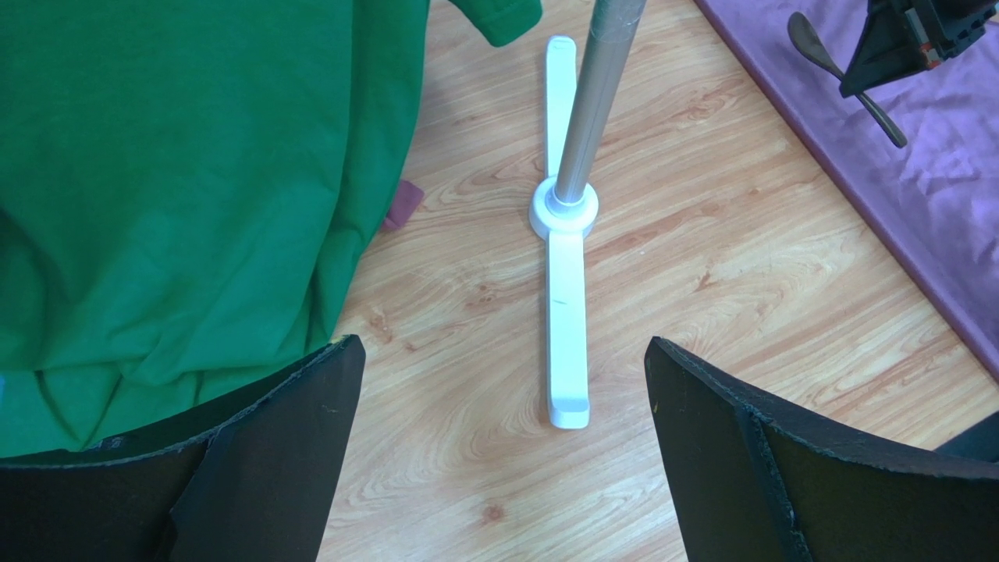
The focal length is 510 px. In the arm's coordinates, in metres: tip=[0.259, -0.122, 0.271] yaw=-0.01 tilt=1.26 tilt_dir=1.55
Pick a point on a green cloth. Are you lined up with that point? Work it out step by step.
Green cloth: at (209, 118)
Spot straight below the gripper: (492, 436)
Gap right in the image: about -0.161 m
Gap up in the image: about 0.147 m
Image right, in the arm's axes = (cos(yaw), sin(yaw)) = (cos(-0.01), sin(-0.01)) = (1.000, -0.010)
Image up, in the arm's axes = (-sin(yaw), cos(yaw)) = (0.010, 1.000)
Move = gap right * image right + gap up * image up = -0.161 * (1.000, -0.010) + 0.147 * (0.010, 1.000) = (-0.160, 0.149) m
Goal = tip + move = (0.259, -0.122) + (-0.160, 0.149) = (0.099, 0.027) m
Distance to move = sqrt((-0.160)^2 + 0.149^2) = 0.219 m
Lined up (within 0.02 m)? 0.219 >= 0.02, so no
